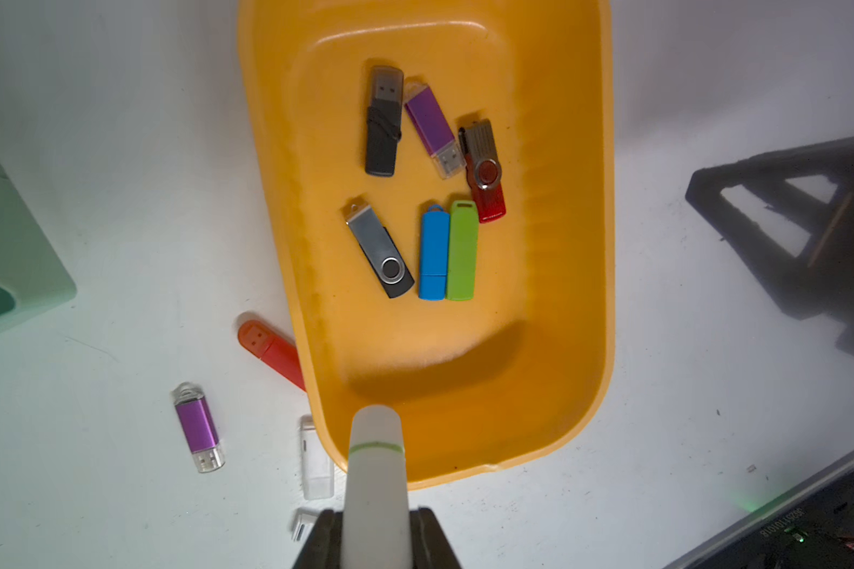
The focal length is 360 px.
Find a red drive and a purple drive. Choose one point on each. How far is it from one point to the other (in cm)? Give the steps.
Red drive: pixel (271, 352), depth ≈ 22.2 cm
Purple drive: pixel (197, 426), depth ≈ 22.5 cm
Difference across the image ≈ 6.3 cm
Depth difference = 22.5 - 22.2 = 0.3 cm
Straight-line distance = √(difference across the image² + depth difference²) = √(6.3² + 0.3²) = 6.3 cm
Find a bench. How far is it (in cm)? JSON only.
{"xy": [34, 533], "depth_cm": 22.9}
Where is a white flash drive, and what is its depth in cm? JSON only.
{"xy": [376, 472], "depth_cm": 9.3}
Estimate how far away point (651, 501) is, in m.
0.31
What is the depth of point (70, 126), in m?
0.19
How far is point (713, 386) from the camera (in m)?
0.30
